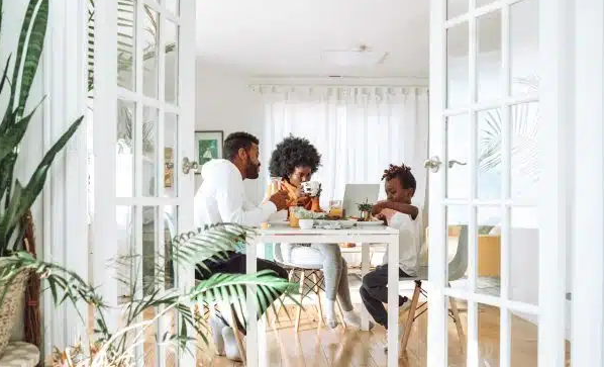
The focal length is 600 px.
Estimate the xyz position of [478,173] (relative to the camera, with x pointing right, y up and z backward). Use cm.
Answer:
(64, 4, -219)

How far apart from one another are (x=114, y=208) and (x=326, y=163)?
214 inches

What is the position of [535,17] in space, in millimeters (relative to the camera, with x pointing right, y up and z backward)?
(771, 547, -1981)

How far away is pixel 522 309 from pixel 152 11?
1614mm

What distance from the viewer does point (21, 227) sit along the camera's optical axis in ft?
5.12

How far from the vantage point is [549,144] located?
186 centimetres

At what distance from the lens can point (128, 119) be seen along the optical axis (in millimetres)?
1920

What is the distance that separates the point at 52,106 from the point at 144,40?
20.1 inches

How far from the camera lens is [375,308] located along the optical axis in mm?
3636

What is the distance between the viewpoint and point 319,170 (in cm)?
716

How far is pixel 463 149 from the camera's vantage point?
2233 mm

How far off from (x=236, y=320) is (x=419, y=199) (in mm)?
4142

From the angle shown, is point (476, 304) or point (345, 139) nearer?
point (476, 304)

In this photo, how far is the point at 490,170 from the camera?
2152 millimetres

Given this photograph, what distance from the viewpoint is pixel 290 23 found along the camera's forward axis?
5134 mm

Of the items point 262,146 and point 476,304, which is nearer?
point 476,304

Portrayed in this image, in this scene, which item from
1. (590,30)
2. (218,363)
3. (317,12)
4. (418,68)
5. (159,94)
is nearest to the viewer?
(590,30)

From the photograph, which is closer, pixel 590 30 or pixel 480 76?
pixel 590 30

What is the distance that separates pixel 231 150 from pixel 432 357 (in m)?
1.76

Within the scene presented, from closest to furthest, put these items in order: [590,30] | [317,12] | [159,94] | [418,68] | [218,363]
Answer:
[590,30]
[159,94]
[218,363]
[317,12]
[418,68]

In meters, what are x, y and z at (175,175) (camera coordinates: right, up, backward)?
(-0.47, 0.03, -2.22)

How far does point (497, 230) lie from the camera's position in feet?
6.92

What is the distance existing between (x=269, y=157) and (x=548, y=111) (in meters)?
5.40
